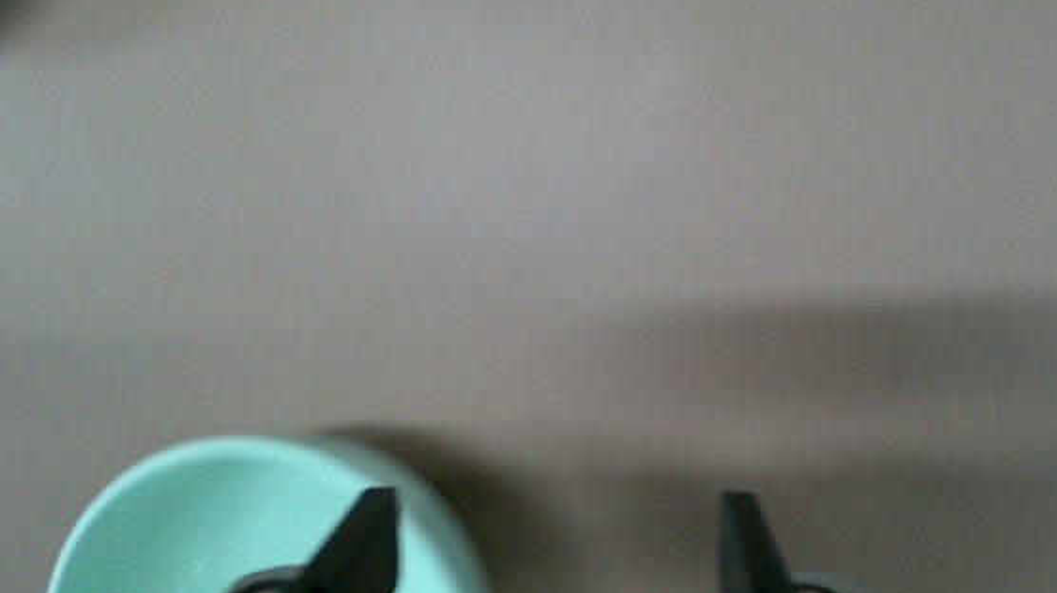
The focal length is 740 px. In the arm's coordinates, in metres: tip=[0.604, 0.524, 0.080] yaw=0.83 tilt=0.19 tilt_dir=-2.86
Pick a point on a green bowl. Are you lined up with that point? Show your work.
Green bowl: pixel (217, 510)
Where the gripper would land: (617, 430)
Offset right in the picture ~ -0.131 m
Offset up in the picture ~ -0.025 m
Picture right, in the arm's axes = (cos(yaw), sin(yaw)) = (cos(0.83), sin(0.83)) = (0.675, 0.738)
Picture up, in the arm's axes = (-sin(yaw), cos(yaw)) = (-0.738, 0.675)
Move = offset right * picture right + offset up * picture up = -0.131 * (0.675, 0.738) + (-0.025) * (-0.738, 0.675) = (-0.070, -0.114) m
New position = tip + move = (0.604, 0.524) + (-0.070, -0.114) = (0.534, 0.410) m
Distance to move = sqrt((-0.070)**2 + (-0.114)**2) = 0.134 m
Lined up (within 0.02 m)? 0.134 >= 0.02, so no
